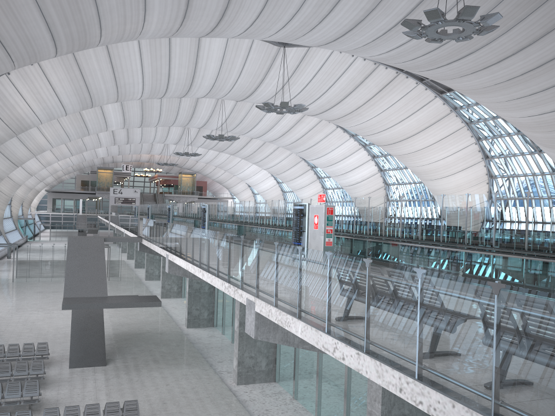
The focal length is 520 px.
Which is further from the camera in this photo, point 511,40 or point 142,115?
point 142,115

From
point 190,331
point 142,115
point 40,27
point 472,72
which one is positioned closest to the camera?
point 40,27

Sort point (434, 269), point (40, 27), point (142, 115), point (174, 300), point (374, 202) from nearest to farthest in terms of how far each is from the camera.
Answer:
point (434, 269) → point (374, 202) → point (40, 27) → point (174, 300) → point (142, 115)

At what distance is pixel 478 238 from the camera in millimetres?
12925

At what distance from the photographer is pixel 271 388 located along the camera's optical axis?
19568 mm

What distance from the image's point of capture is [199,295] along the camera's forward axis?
96.3 ft

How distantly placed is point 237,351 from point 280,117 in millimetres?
45064

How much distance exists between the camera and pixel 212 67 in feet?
134

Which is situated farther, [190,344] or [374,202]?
[190,344]

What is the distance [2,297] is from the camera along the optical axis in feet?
120

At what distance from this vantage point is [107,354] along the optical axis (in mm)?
23063

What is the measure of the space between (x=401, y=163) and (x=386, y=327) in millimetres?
58854

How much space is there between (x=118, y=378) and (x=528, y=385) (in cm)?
1879

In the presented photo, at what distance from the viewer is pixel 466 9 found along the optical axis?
19.5 m

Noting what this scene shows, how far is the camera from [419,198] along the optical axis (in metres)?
15.2

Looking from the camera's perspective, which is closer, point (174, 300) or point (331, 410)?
point (331, 410)

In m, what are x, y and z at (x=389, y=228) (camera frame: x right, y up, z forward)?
(3.58, -0.67, 16.65)

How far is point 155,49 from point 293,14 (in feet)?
46.9

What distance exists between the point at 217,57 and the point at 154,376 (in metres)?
26.8

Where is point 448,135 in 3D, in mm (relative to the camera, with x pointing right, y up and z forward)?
(16044, 6816, 48958)

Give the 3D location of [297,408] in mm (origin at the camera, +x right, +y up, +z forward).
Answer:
(689, -6815, 17639)

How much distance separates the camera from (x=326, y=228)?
14.8 meters

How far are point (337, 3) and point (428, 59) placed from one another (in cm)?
890
